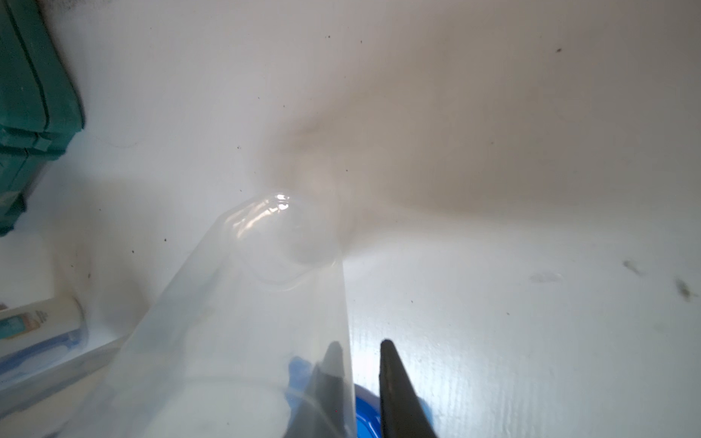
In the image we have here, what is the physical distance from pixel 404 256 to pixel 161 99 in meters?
0.231

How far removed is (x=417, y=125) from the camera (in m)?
0.144

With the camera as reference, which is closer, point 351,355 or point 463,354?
point 463,354

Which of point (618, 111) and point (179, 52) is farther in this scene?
point (179, 52)

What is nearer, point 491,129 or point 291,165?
point 491,129

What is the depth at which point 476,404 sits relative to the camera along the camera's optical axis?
14.9 centimetres

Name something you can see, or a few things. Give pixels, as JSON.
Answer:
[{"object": "clear jar", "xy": [242, 323]}]

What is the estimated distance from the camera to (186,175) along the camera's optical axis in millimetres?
211

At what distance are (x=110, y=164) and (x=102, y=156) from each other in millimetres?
13

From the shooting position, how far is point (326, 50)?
15.9 cm

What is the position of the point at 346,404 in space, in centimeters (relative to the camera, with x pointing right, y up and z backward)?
(-0.2, -11.4, -17.0)

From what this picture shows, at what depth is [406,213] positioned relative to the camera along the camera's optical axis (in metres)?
0.152

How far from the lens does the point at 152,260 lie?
236 millimetres

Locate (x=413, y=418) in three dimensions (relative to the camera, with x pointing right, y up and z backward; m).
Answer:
(0.016, -0.046, -0.064)

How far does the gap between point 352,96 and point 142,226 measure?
22.1 cm

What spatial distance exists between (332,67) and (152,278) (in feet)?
0.770

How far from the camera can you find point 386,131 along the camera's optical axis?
151 mm

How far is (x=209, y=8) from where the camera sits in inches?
7.40
